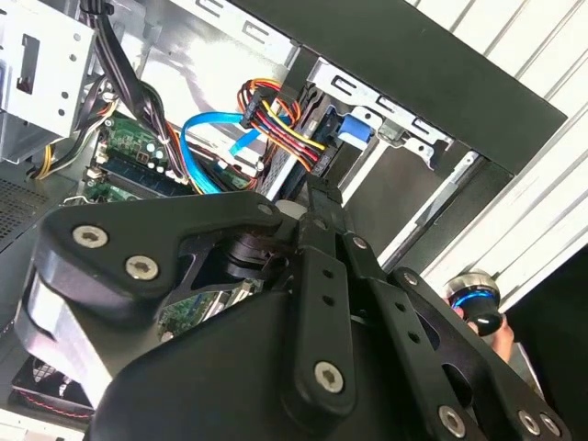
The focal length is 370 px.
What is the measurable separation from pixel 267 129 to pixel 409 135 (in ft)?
0.26

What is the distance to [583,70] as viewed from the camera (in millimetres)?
331

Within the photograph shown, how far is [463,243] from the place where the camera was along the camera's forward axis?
434mm

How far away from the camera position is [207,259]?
0.10 meters

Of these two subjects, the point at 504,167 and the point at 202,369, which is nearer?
the point at 202,369

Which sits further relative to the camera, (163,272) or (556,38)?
(556,38)

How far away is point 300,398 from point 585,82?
420 millimetres

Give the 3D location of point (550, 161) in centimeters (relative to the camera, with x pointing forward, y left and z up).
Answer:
(37.7, -27.0, 6.0)

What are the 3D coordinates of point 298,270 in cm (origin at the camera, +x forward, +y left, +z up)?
(9.0, -0.1, -1.3)

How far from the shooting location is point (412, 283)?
0.12 m

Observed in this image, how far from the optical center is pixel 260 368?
0.217 feet

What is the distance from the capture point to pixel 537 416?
0.08m

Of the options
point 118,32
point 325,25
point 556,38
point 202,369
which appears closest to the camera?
point 202,369

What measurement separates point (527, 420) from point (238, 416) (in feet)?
0.22

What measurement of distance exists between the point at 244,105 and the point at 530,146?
15.3 cm

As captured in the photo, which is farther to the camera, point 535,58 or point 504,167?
point 535,58

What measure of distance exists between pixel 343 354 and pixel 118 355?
0.04 metres

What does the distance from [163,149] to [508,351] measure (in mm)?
477

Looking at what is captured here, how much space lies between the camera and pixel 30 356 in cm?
35.2

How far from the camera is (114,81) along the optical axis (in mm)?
225

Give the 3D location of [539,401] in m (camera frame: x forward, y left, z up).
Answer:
(0.087, -0.060, -0.044)

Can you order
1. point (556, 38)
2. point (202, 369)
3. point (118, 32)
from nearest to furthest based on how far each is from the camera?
point (202, 369) → point (118, 32) → point (556, 38)

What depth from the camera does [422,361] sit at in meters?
0.08
